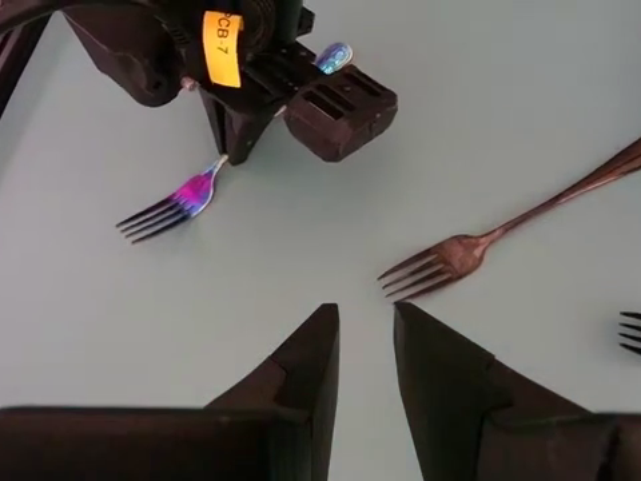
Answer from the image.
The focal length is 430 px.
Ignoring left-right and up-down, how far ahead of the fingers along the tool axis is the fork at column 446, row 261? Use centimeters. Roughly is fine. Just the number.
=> 14
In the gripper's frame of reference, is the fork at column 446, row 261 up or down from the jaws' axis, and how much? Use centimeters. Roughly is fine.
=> down 4
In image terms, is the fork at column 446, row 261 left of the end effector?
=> No
